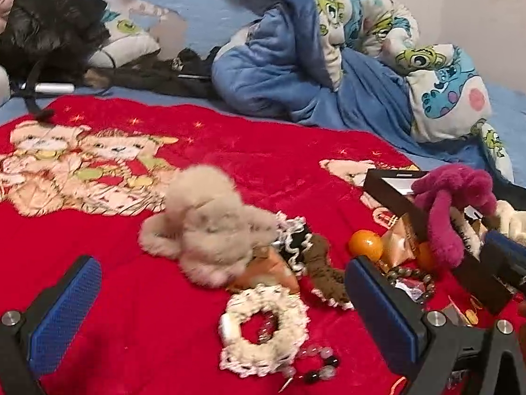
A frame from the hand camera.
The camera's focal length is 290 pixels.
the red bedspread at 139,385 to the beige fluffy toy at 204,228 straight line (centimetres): 11.5
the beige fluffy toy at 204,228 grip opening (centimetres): 7.8
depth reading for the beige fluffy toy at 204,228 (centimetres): 19.9
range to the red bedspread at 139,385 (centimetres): 12.4
